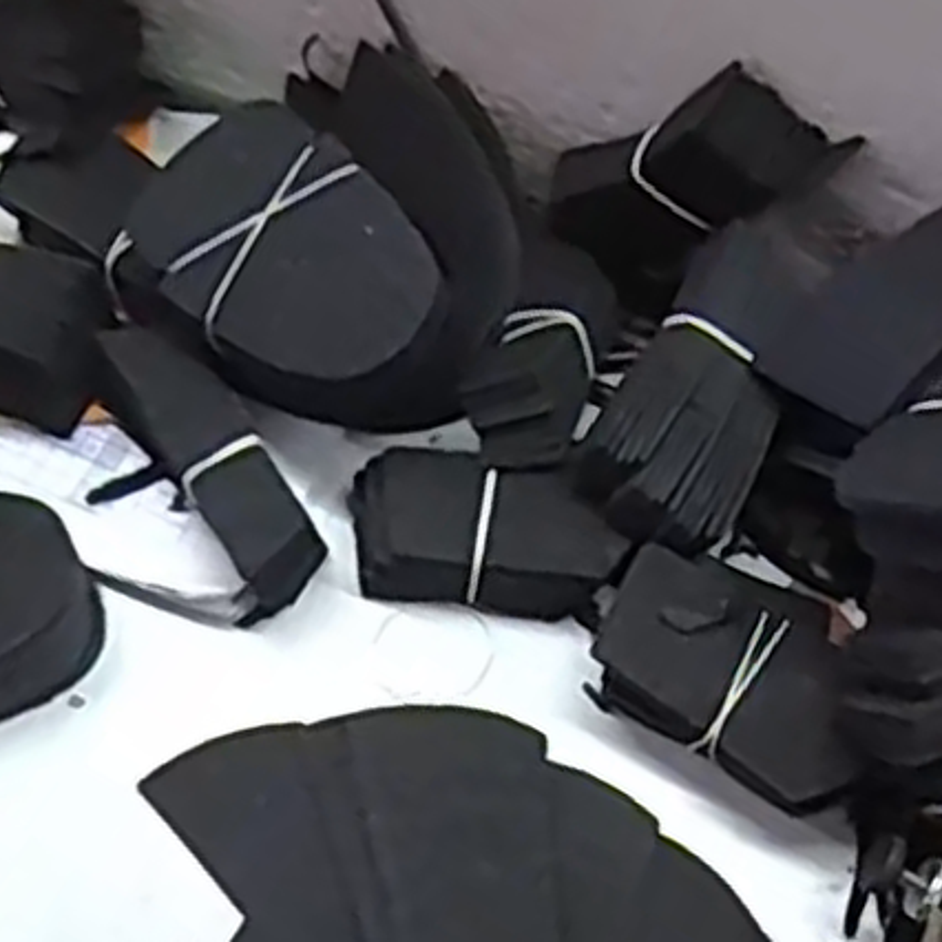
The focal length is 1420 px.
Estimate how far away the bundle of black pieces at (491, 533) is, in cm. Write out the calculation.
Edge pixels: (348, 508), (631, 546)
Actual size ≈ 12.2 cm
Apparent size = √((631 − 348)² + (546 − 508)²) = 286 px
Distance from the camera = focal length × actual size / apparent size = 1420 × 12.2 / 286 = 60.6 cm
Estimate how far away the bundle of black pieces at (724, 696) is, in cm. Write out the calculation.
Edge pixels: (600, 621), (857, 771)
Actual size ≈ 12.2 cm
Apparent size = √((857 − 600)² + (771 − 621)²) = 298 px
Distance from the camera = focal length × actual size / apparent size = 1420 × 12.2 / 298 = 58.1 cm
